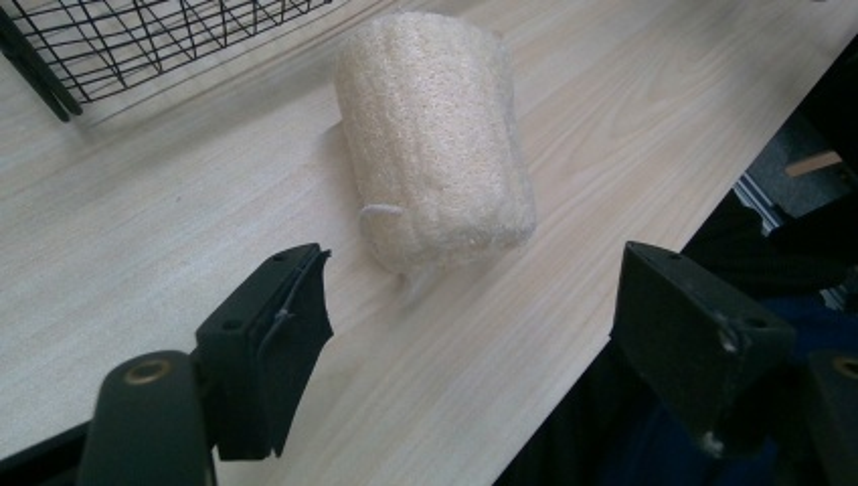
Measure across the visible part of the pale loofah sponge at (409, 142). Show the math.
Physical span ≈ 5.7 cm
Opposite edges: (352, 153), (515, 123)
Apparent span = √((515 - 352)² + (153 - 123)²) = 166 px
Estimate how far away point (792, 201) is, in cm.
126.6
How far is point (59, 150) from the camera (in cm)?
15.4
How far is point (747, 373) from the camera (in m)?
0.067
